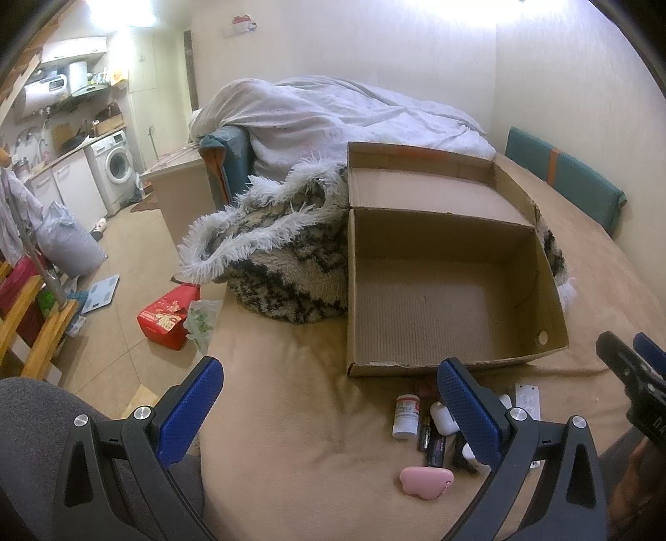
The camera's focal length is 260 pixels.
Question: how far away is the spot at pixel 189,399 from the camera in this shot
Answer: 75 millimeters

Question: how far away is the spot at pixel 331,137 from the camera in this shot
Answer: 517 millimeters

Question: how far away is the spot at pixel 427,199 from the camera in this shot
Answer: 322 millimeters

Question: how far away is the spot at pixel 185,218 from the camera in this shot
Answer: 830 millimeters

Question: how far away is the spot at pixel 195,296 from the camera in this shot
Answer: 923 millimeters

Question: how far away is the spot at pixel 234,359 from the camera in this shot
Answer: 316 millimeters

